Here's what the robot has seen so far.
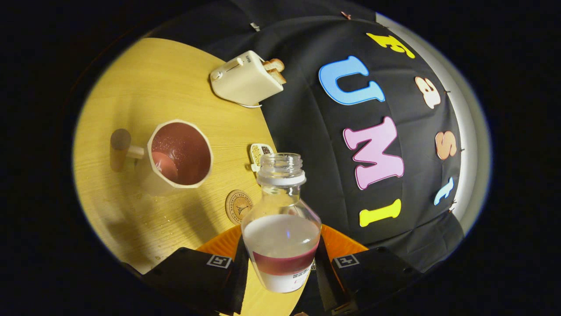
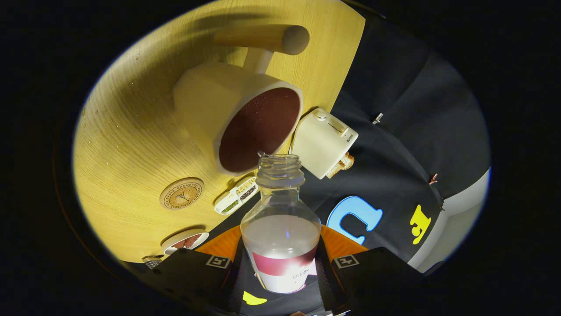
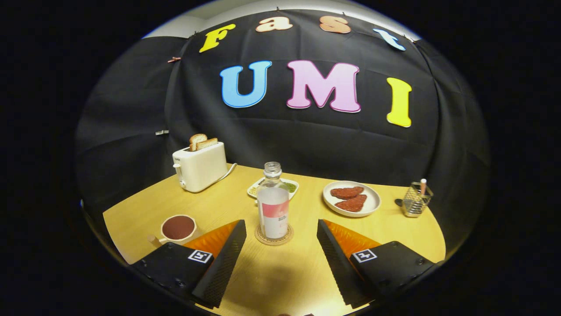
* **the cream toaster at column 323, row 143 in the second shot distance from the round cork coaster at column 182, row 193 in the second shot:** 35 centimetres
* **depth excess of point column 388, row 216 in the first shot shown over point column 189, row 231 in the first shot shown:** 49 centimetres
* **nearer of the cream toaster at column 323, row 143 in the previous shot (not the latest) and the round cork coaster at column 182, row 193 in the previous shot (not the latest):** the round cork coaster
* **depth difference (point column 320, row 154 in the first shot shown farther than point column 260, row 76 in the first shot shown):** 37 centimetres
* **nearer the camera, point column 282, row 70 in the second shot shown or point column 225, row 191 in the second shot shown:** point column 282, row 70 in the second shot shown
